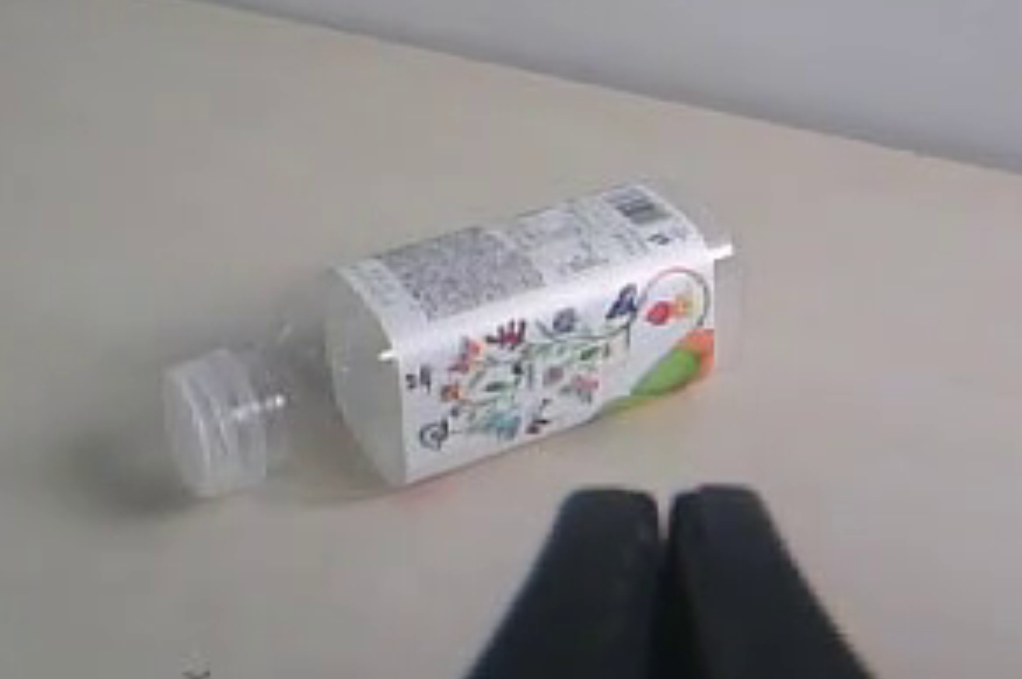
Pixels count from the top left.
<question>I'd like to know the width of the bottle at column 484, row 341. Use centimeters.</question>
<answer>7.0</answer>
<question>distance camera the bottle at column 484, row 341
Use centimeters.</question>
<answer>51.7</answer>
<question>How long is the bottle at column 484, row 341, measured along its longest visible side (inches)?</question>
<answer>7.3</answer>
